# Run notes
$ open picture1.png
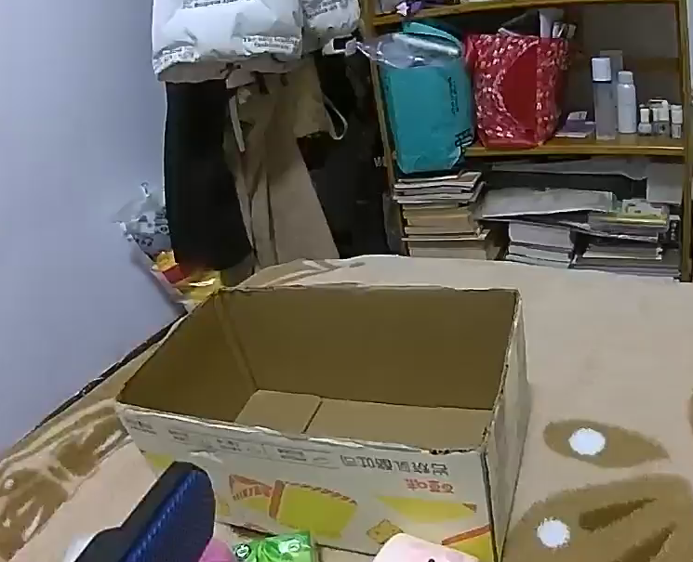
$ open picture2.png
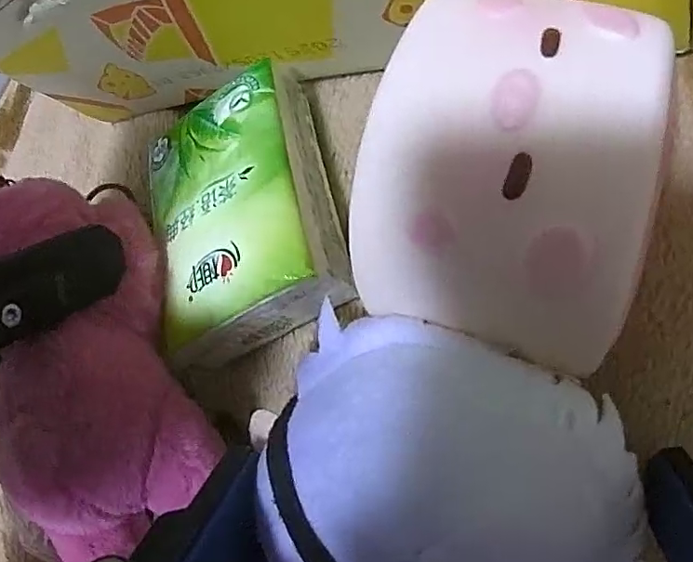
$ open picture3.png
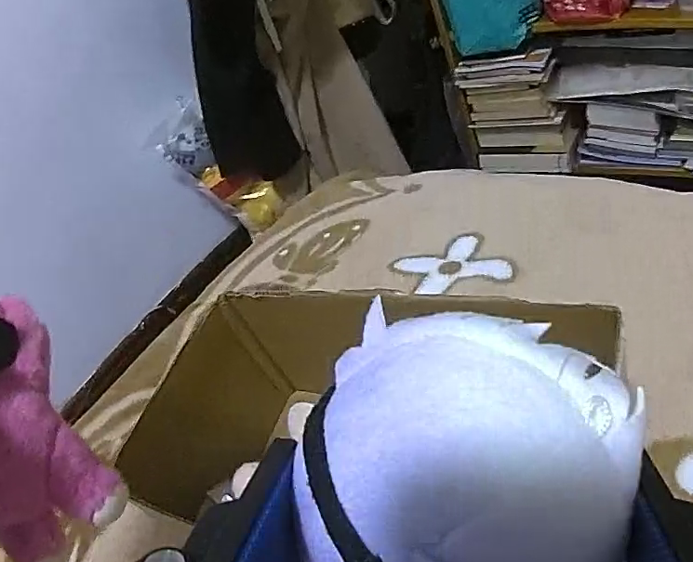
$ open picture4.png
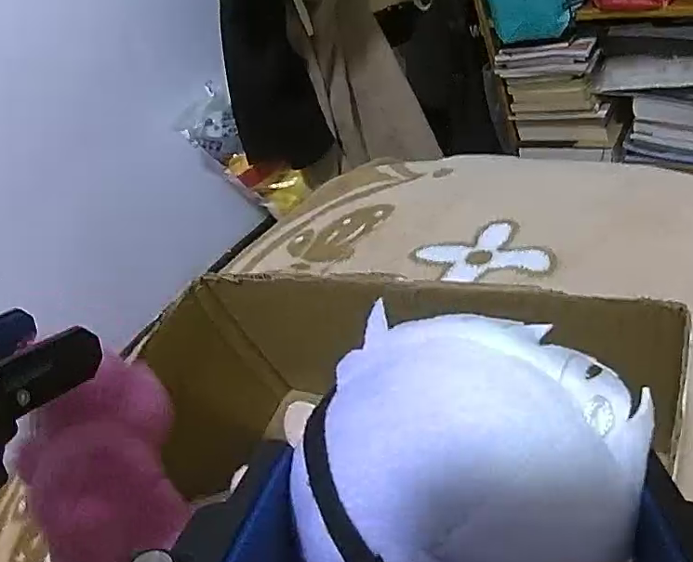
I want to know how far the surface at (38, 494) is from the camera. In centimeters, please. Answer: Roughly 17.9 cm from the viewpoint.
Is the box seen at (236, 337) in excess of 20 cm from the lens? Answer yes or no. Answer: yes
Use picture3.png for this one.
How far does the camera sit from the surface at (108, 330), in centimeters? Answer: The camera is 130.0 cm from the surface at (108, 330).
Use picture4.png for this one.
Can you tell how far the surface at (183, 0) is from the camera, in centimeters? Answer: The camera is 118.5 cm from the surface at (183, 0).
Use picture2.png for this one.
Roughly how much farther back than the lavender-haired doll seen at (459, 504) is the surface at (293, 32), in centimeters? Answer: Around 7.0 cm, I think.
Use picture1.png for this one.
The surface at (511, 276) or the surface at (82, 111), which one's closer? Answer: The surface at (511, 276) is closer to the camera.
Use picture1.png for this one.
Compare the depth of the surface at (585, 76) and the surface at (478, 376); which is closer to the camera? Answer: The surface at (478, 376), I think.
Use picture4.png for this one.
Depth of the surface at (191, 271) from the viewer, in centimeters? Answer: 137.7 cm, roughly.
